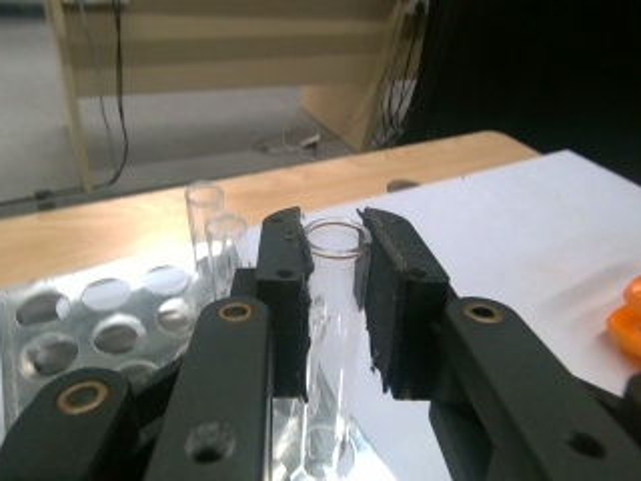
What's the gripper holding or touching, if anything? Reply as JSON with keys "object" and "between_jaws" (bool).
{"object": "clear glass tube", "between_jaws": true}

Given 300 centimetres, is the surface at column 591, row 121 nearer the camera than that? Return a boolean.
True

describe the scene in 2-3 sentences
A black two-finger gripper is over a light wood table, with a clear glass tube between its jaws. On the left is a shiny metal rack with round holes and two more clear tubes standing at its far side; a white sheet covers much of the table, with a shiny orange object at the right edge. Behind the table are a grey floor, a wooden desk and some loose cables.

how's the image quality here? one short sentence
It's adequately lit but a bit soft and grainy, with the background slightly blurry.

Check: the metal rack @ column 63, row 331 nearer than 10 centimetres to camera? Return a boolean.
False

